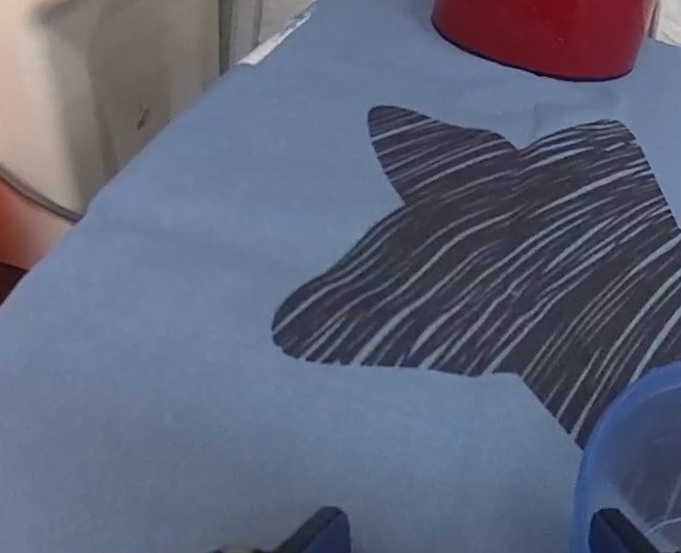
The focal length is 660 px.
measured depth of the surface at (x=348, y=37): 369 millimetres
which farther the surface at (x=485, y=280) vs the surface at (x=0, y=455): the surface at (x=485, y=280)
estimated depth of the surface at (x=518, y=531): 160 millimetres
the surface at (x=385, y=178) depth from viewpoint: 267 millimetres
